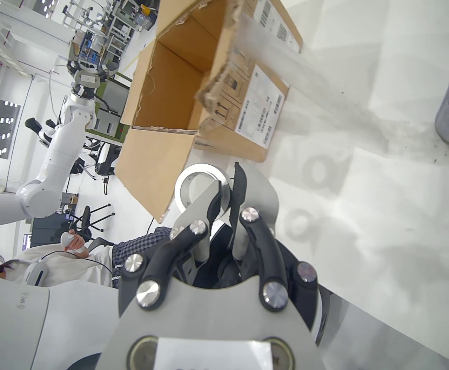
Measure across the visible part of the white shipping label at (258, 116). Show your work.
Actual size ≈ 10.1 cm
Edges: (251, 140), (270, 79)
Size in the image = √((270 − 251)² + (140 − 79)²) = 64 px
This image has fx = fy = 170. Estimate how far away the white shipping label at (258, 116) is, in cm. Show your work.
Depth = focal length × actual size / size in the image = 170 × 10.1 / 64 = 26.8 cm
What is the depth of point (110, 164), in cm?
311.1
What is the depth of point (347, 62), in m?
0.234
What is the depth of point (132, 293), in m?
0.061
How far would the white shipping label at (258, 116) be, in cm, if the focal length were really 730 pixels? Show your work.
Depth = focal length × actual size / size in the image = 730 × 10.1 / 64 = 115.2 cm
